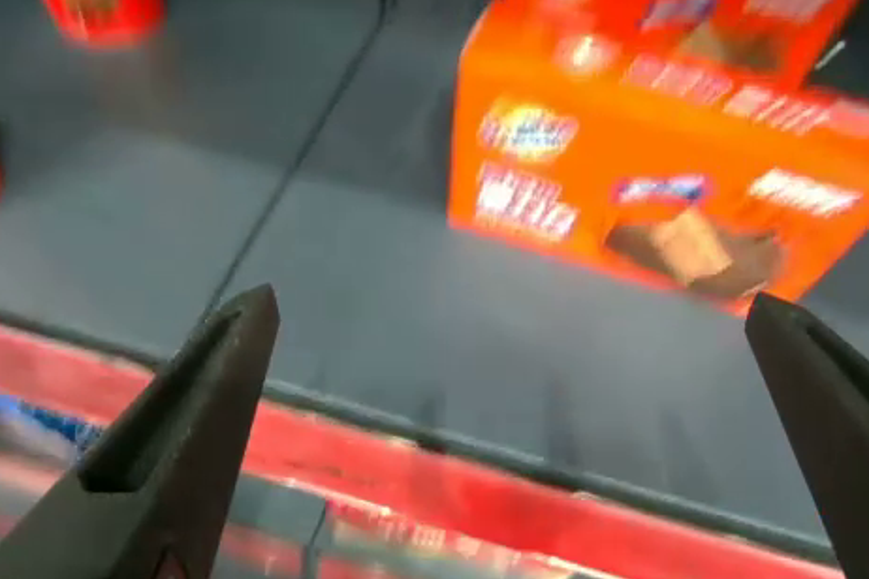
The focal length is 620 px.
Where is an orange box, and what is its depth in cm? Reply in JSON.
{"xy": [704, 183], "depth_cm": 24.9}
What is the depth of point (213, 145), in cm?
34.0
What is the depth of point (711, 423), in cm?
27.4
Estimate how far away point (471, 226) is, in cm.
32.1
